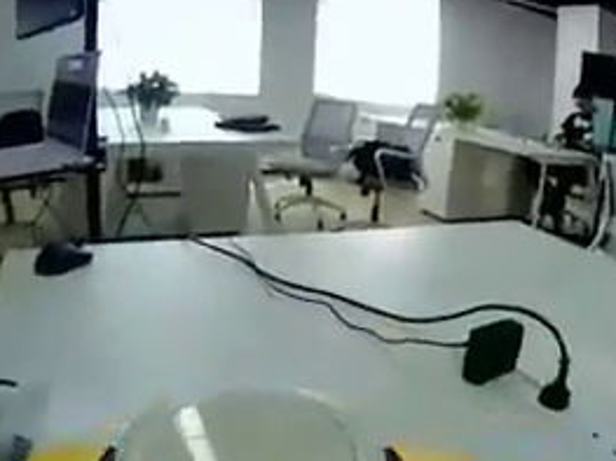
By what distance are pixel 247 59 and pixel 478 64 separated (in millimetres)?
2950

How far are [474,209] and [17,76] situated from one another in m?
4.206

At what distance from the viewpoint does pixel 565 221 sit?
13.135ft

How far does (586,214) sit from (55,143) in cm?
408.9

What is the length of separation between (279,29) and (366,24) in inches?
41.78

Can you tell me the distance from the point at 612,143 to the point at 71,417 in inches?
162.89

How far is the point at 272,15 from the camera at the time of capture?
4.878m

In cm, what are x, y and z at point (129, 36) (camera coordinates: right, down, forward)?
(-165.7, -187.4, 424.0)

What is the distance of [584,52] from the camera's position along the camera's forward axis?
3.494 meters

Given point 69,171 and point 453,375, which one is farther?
point 69,171

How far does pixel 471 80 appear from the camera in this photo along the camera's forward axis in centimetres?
575.2

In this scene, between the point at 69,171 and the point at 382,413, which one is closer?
the point at 382,413

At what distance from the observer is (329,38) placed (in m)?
5.185

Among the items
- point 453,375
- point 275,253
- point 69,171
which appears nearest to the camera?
point 453,375

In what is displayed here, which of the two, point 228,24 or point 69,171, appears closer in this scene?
point 69,171

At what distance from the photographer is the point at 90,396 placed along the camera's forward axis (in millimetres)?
424

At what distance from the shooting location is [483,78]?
5806 mm

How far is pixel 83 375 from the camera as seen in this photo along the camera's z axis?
1.488ft

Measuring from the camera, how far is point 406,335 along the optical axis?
62.0 cm

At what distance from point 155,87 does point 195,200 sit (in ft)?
2.767

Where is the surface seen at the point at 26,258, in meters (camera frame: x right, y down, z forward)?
(-0.465, 0.048, 0.726)

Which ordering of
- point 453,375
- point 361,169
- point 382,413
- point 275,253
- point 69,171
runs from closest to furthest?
1. point 382,413
2. point 453,375
3. point 275,253
4. point 69,171
5. point 361,169

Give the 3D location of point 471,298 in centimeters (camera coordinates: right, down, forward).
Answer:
(26.1, 10.6, 74.9)
